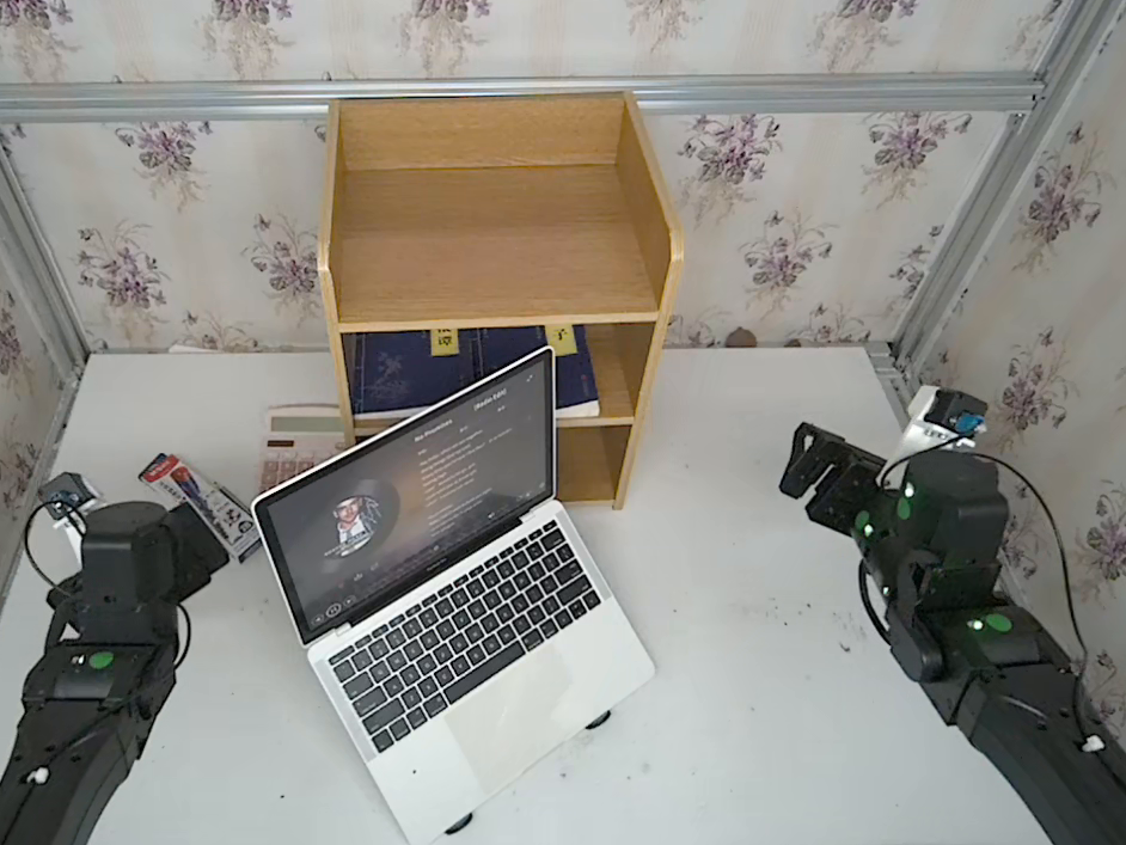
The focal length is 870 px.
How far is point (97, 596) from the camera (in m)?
0.610
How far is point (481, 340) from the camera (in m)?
0.991
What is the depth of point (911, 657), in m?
0.586
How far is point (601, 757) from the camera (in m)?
0.875
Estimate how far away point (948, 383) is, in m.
1.205
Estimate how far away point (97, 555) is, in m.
0.601
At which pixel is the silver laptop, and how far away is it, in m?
(433, 573), 0.864 m
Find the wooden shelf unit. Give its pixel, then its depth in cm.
(552, 215), 91.5 cm
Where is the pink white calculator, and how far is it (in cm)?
(294, 436), 109.8 cm
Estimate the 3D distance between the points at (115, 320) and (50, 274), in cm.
11.4
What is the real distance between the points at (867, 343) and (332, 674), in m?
0.918
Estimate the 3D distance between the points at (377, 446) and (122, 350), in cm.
69.0
